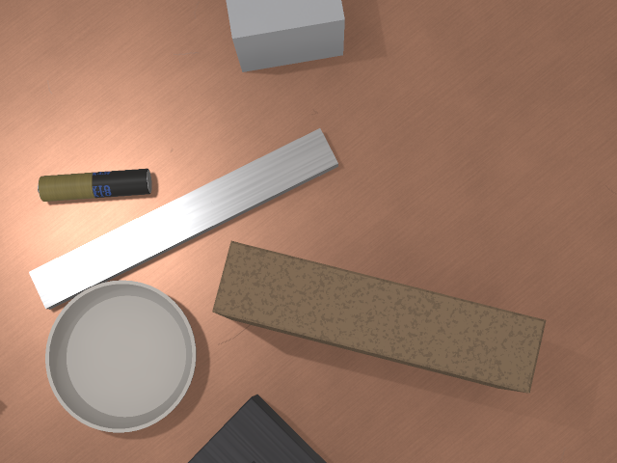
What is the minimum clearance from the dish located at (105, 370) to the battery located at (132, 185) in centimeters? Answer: approx. 3.5 centimeters
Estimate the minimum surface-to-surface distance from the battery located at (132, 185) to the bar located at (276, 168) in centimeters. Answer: approx. 0.7 centimeters
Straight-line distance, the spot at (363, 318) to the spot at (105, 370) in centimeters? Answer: approx. 11.9 centimeters
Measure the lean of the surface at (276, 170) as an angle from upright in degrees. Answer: approx. 90°
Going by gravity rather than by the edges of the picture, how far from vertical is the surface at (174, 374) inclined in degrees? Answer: approx. 90°
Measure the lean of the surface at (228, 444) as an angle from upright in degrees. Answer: approx. 90°
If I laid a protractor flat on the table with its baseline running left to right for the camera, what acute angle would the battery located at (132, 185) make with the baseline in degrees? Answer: approx. 4°
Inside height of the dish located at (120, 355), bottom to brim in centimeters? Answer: approx. 1.1 centimeters
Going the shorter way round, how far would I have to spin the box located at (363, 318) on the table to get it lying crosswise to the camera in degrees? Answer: approx. 14°
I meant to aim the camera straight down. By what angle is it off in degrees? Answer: approx. 8°
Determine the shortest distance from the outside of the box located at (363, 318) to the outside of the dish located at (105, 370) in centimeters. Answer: approx. 1.5 centimeters
